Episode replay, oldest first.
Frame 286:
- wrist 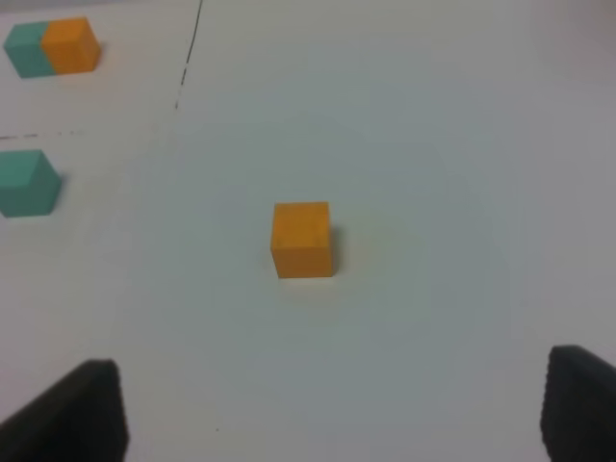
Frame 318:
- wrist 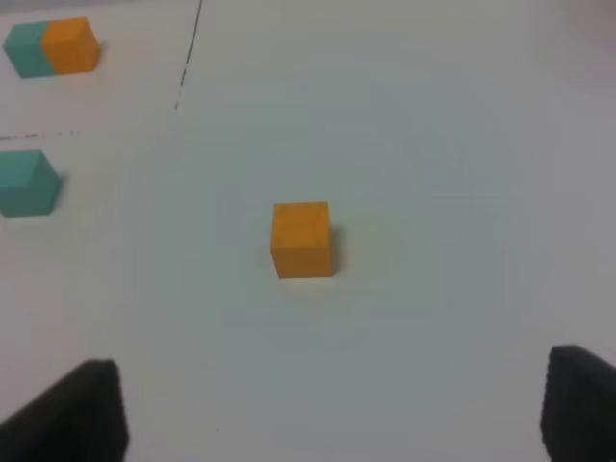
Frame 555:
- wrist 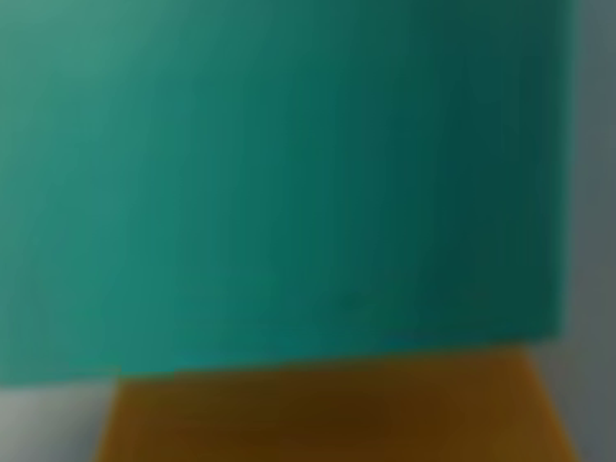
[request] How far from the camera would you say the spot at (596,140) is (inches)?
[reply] The spot at (596,140) sits 4.4 in from the camera.
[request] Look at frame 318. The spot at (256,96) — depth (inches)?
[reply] Looking through the camera, the spot at (256,96) is about 22.8 in away.
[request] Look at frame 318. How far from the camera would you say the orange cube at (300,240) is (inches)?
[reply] The orange cube at (300,240) appears at a camera distance of 15.9 in.
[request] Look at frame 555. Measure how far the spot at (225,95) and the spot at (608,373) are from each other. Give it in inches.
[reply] The 3D distance between the spot at (225,95) and the spot at (608,373) comes to 2.9 in.
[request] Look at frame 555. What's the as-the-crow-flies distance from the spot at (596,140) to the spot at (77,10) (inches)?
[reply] The spot at (596,140) and the spot at (77,10) sit about 2.6 in from each other.
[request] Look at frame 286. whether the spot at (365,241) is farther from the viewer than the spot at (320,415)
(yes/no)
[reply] Yes.
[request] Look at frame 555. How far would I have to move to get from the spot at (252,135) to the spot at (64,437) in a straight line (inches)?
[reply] The segment joining the spot at (252,135) and the spot at (64,437) has a length of 2.5 in.
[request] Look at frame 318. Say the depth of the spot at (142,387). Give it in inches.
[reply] From where the picture was taken, the spot at (142,387) is about 15.4 in away.
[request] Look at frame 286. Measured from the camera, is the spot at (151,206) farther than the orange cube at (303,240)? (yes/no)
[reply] Yes.
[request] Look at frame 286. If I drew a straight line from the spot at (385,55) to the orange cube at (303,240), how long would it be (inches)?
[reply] A string stretched from the spot at (385,55) to the orange cube at (303,240) would measure 11.3 in.
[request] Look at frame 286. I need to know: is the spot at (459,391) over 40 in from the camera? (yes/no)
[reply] No.
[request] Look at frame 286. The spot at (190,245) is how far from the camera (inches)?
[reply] Measured from the camera, the spot at (190,245) is 18.3 in away.
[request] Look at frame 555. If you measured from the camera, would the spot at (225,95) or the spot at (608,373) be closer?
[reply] Of the two, the spot at (225,95) and the spot at (608,373), the one nearest the camera is the spot at (225,95).
